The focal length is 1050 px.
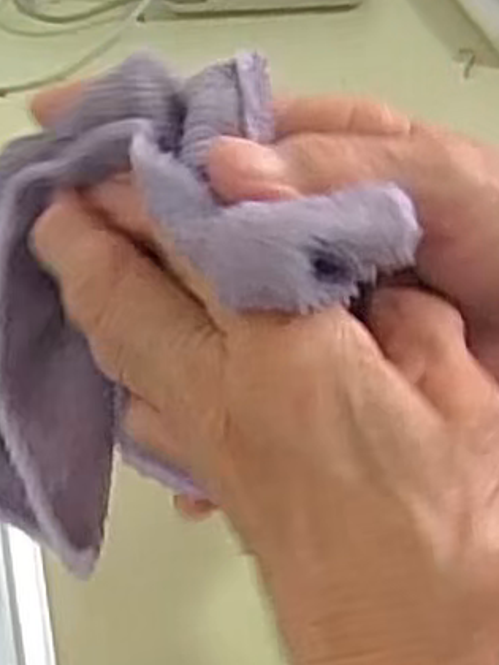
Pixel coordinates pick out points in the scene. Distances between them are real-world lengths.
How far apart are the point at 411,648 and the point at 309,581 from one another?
2.5cm

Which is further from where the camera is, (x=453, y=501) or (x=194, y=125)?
(x=194, y=125)

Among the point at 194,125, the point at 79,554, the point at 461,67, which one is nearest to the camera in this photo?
the point at 194,125

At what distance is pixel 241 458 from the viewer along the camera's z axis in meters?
0.23

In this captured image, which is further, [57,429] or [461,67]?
[461,67]

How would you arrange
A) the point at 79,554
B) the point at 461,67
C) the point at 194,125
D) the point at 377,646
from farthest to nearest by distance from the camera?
the point at 461,67 → the point at 79,554 → the point at 194,125 → the point at 377,646

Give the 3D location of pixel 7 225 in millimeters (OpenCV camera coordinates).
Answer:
(-64, -28, 293)

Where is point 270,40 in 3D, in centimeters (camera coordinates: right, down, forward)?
(1.1, -14.0, 51.9)

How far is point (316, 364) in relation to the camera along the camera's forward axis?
8.63 inches

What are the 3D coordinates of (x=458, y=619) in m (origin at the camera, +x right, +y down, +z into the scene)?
(0.042, 0.058, 0.205)

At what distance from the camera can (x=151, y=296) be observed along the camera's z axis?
0.833ft

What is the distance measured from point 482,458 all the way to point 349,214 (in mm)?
59

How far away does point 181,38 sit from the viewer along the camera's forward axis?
519 millimetres

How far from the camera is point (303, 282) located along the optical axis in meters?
0.22

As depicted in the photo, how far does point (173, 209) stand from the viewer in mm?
230

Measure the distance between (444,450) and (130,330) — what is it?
0.08 meters

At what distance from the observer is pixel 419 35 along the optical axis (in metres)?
0.50

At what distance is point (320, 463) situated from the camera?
0.709 ft

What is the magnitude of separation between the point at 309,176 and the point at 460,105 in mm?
274

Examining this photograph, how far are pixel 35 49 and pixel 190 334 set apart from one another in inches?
12.23

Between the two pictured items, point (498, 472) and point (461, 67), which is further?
point (461, 67)

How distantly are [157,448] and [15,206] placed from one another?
0.07 m

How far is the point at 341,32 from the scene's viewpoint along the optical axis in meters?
0.52
